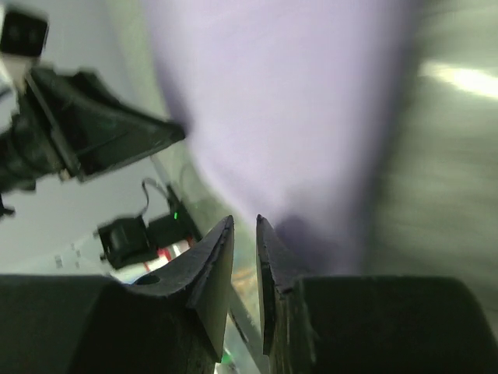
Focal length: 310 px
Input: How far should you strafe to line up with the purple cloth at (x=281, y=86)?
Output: 1.5 centimeters to the right.
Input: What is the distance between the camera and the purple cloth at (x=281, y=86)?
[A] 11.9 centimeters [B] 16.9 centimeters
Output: A
